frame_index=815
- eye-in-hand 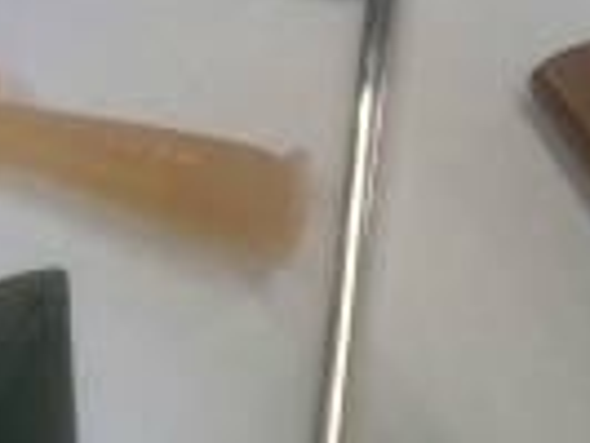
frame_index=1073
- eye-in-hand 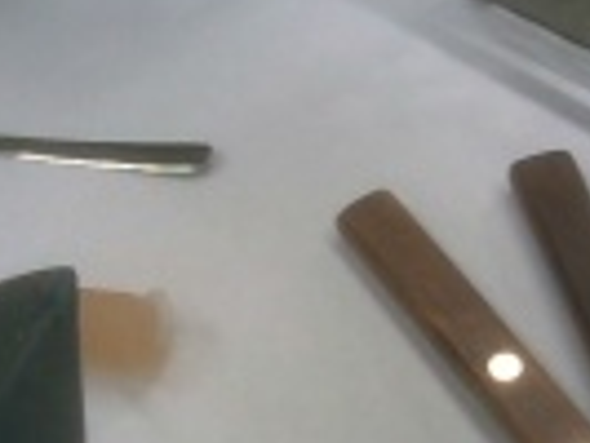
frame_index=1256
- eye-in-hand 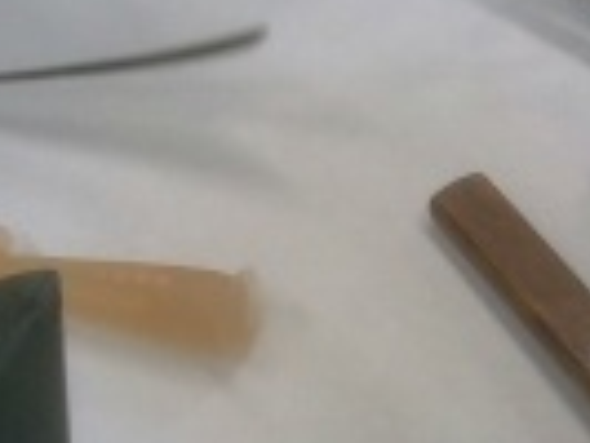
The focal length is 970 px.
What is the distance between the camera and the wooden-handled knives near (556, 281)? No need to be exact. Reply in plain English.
Roughly 209 mm.
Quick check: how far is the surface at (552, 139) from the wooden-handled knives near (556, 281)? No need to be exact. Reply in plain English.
roughly 56 mm
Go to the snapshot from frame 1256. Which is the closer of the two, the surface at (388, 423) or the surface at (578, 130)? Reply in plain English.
Pretty sure it's the surface at (388, 423).
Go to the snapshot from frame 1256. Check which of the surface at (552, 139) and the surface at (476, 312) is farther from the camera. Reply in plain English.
Looks like the surface at (552, 139).
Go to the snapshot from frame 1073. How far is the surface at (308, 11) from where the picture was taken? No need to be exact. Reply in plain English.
Around 311 mm.
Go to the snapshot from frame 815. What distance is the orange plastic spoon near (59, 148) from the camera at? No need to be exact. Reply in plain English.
Its depth is about 180 mm.
